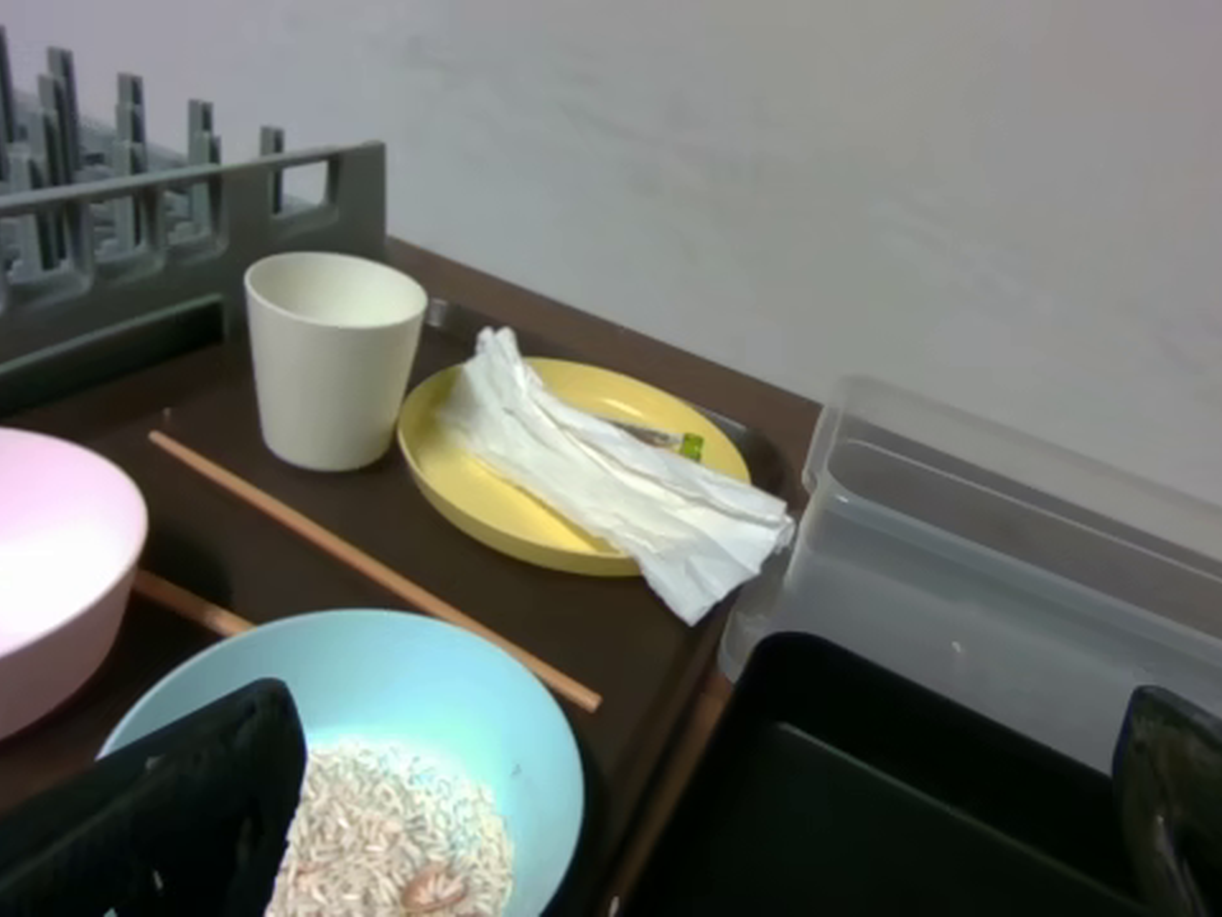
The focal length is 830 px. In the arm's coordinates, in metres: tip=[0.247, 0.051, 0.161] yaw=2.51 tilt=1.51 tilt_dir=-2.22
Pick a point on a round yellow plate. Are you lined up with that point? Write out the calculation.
Round yellow plate: pixel (487, 508)
Going straight down, the gripper lands: below the image
Gap right in the image ≈ -0.068 m
Gap up in the image ≈ 0.271 m
Image right, in the arm's axes = (cos(yaw), sin(yaw)) = (cos(2.51), sin(2.51)) = (-0.807, 0.590)
Image up, in the arm's axes = (-sin(yaw), cos(yaw)) = (-0.590, -0.807)
Move = gap right · image right + gap up · image up = -0.068 · (-0.807, 0.590) + 0.271 · (-0.590, -0.807) = (-0.105, -0.259) m
New position = tip + move = (0.247, 0.051) + (-0.105, -0.259) = (0.142, -0.208) m
Distance to move = √((-0.105)² + (-0.259)²) = 0.279 m
Lined up (within 0.02 m)? 0.279 ≥ 0.02, so no
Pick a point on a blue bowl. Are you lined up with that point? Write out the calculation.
Blue bowl: pixel (395, 678)
Going straight down, the gripper lands: below the image
Gap right in the image ≈ -0.069 m
Gap up in the image ≈ 0.134 m
Image right, in the arm's axes = (cos(yaw), sin(yaw)) = (cos(2.51), sin(2.51)) = (-0.807, 0.590)
Image up, in the arm's axes = (-sin(yaw), cos(yaw)) = (-0.590, -0.807)
Move = gap right · image right + gap up · image up = -0.069 · (-0.807, 0.590) + 0.134 · (-0.590, -0.807) = (-0.023, -0.149) m
New position = tip + move = (0.247, 0.051) + (-0.023, -0.149) = (0.224, -0.098) m
Distance to move = √((-0.023)² + (-0.149)²) = 0.151 m
Lined up (within 0.02 m)? 0.151 ≥ 0.02, so no
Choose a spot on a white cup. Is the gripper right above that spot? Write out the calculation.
White cup: pixel (352, 352)
Going straight down, the gripper lands: below the image
Gap right in the image ≈ -0.133 m
Gap up in the image ≈ 0.261 m
Image right, in the arm's axes = (cos(yaw), sin(yaw)) = (cos(2.51), sin(2.51)) = (-0.807, 0.590)
Image up, in the arm's axes = (-sin(yaw), cos(yaw)) = (-0.590, -0.807)
Move = gap right · image right + gap up · image up = -0.133 · (-0.807, 0.590) + 0.261 · (-0.590, -0.807) = (-0.047, -0.289) m
New position = tip + move = (0.247, 0.051) + (-0.047, -0.289) = (0.200, -0.238) m
Distance to move = √((-0.047)² + (-0.289)²) = 0.293 m
Lined up (within 0.02 m)? 0.293 ≥ 0.02, so no
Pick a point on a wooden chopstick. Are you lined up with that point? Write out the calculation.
Wooden chopstick: pixel (204, 467)
Going straight down, the gripper lands: below the image
Gap right in the image ≈ -0.191 m
Gap up in the image ≈ 0.251 m
Image right, in the arm's axes = (cos(yaw), sin(yaw)) = (cos(2.51), sin(2.51)) = (-0.807, 0.590)
Image up, in the arm's axes = (-sin(yaw), cos(yaw)) = (-0.590, -0.807)
Move = gap right · image right + gap up · image up = -0.191 · (-0.807, 0.590) + 0.251 · (-0.590, -0.807) = (0.006, -0.315) m
New position = tip + move = (0.247, 0.051) + (0.006, -0.315) = (0.253, -0.264) m
Distance to move = √(0.006² + (-0.315)²) = 0.315 m
Lined up (within 0.02 m)? 0.315 ≥ 0.02, so no
